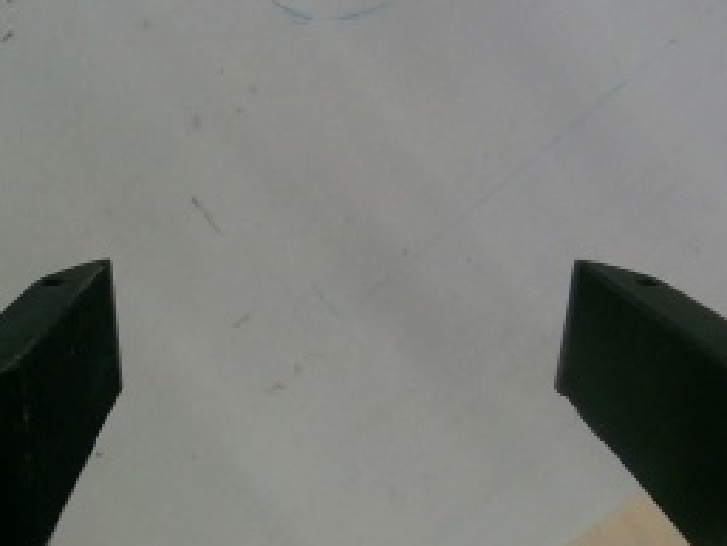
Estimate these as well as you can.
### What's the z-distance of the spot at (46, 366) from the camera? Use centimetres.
Looks like 7.3 cm.

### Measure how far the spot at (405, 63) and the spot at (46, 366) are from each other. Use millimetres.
They're about 167 mm apart.

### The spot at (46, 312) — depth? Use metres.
Depth: 0.078 m.

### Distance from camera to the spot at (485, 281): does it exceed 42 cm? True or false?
false

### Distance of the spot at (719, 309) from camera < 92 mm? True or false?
false

